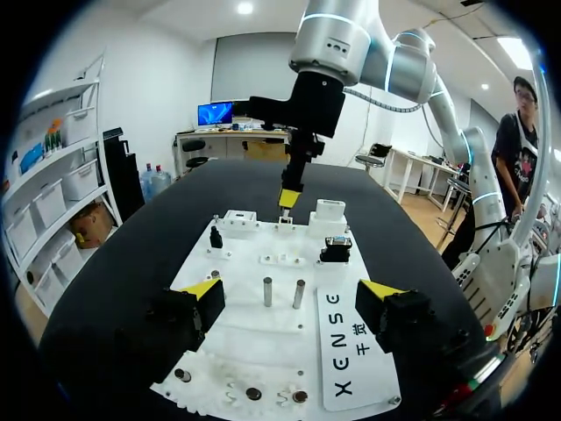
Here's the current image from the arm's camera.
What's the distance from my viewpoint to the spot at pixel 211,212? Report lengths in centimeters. 35.5 cm, roughly.
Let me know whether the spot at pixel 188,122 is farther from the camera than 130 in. No.
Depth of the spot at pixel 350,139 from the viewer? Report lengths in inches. That's 99.7 in.
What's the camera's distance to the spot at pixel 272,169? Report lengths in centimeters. Depth: 66.0 cm.
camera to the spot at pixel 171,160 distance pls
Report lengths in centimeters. Its depth is about 210.0 cm.
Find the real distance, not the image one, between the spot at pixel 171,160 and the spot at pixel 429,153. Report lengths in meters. Best guess: 4.063 m.
